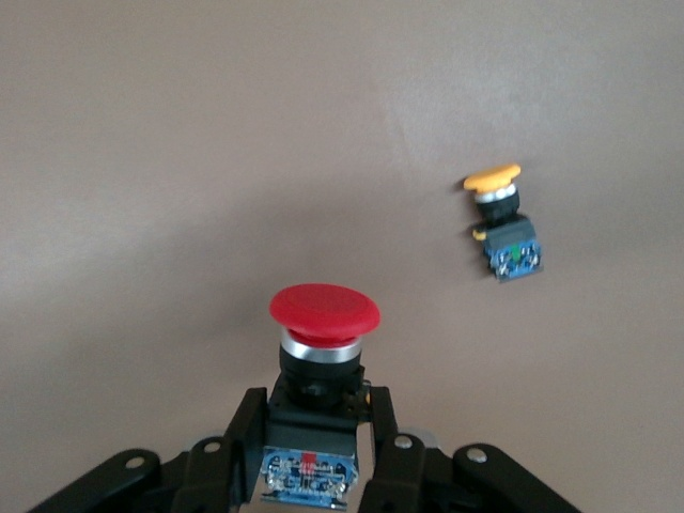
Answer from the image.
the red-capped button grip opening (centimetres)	4
